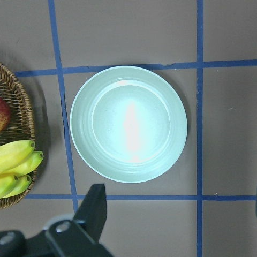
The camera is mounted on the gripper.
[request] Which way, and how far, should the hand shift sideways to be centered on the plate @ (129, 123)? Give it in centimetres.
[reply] left: 7.6
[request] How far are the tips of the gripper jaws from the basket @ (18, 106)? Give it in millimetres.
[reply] 392
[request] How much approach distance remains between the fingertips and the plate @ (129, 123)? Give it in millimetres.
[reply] 276
